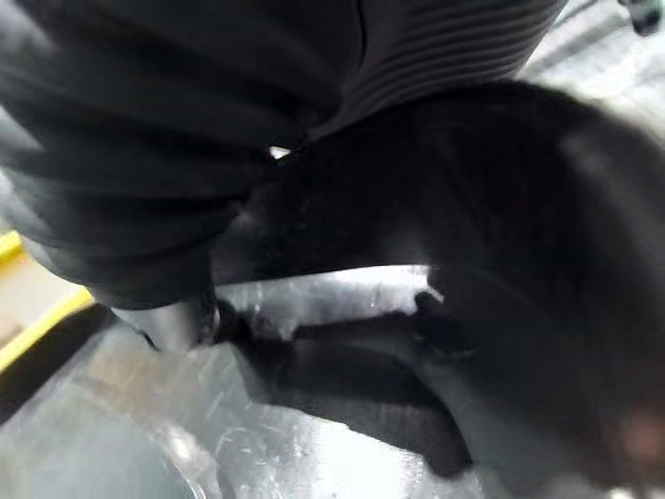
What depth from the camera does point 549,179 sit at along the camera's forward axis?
0.300 ft

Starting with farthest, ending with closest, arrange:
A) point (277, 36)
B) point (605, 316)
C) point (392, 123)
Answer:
point (392, 123)
point (605, 316)
point (277, 36)

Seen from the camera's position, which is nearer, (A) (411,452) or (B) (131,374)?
(A) (411,452)

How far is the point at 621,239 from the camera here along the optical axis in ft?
0.268

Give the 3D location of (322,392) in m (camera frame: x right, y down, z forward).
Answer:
(0.000, 0.038, 0.093)

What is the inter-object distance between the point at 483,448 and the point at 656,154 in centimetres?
9.5

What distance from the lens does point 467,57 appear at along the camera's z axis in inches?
3.36

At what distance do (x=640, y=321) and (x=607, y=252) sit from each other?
19 millimetres

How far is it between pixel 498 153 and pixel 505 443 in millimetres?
79

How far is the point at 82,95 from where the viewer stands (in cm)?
3.1

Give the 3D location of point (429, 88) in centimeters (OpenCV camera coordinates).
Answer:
(3.2, -5.2, 9.5)

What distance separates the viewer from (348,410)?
0.290 ft

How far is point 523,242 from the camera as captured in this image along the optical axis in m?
0.087

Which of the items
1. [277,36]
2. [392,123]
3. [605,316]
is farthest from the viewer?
[392,123]

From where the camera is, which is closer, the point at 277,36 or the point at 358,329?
the point at 277,36

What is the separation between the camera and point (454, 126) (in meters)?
0.102

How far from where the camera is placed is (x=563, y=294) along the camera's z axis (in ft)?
0.265

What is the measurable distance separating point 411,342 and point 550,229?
49 millimetres

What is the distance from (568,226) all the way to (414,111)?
0.060 meters

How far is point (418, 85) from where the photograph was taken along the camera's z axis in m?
0.092

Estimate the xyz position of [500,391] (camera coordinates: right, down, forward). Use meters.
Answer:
(0.042, 0.030, 0.075)

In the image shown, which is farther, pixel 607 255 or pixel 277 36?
pixel 607 255

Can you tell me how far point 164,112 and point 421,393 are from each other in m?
0.083
